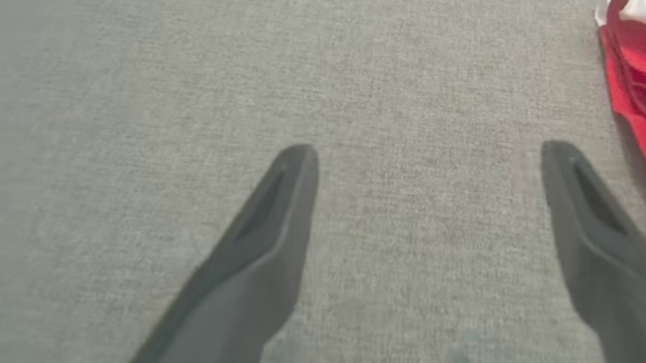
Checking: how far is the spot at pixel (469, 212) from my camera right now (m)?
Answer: 0.185 m
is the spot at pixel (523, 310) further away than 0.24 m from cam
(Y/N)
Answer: N
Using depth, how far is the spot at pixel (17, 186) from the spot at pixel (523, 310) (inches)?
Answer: 6.4 in
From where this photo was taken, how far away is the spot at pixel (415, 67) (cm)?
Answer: 22.3 cm
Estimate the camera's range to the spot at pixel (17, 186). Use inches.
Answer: 8.0 in
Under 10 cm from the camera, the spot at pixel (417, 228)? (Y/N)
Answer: N
